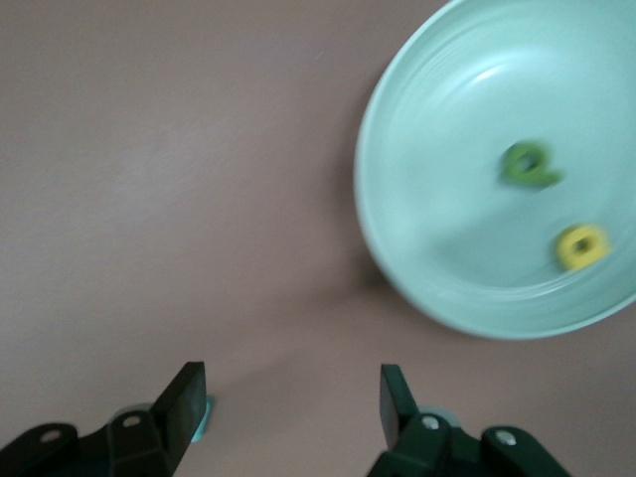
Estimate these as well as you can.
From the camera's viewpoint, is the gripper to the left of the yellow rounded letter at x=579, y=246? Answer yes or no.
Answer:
yes
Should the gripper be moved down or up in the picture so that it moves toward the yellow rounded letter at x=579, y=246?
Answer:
up
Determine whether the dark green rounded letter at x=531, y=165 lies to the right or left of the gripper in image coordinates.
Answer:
right
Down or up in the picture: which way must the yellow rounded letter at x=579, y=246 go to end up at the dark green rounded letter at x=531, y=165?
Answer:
up
